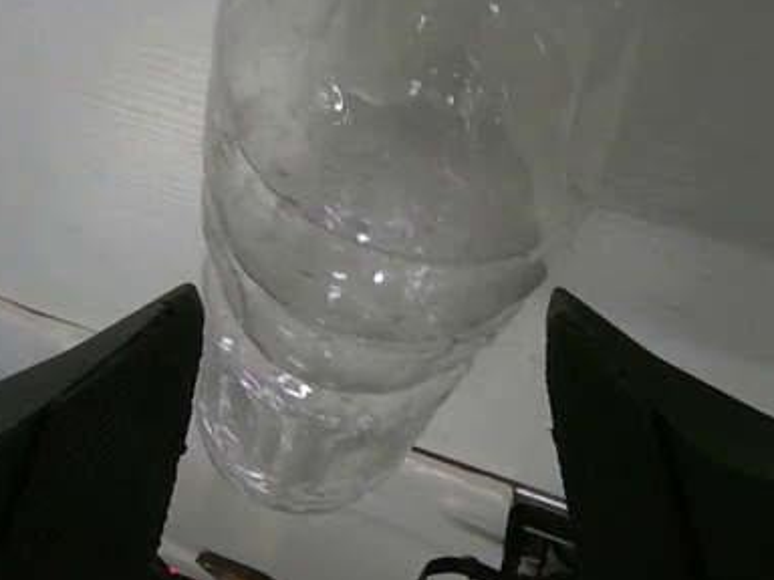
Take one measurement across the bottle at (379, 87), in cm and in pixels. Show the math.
Real span ≈ 8.4 cm
Opposite edges: (217, 48), (608, 144)
Span in the image = √((608 − 217)² + (144 − 48)²) = 403 px
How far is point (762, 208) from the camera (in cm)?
15.6
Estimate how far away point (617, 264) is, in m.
0.19
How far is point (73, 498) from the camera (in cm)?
9.1
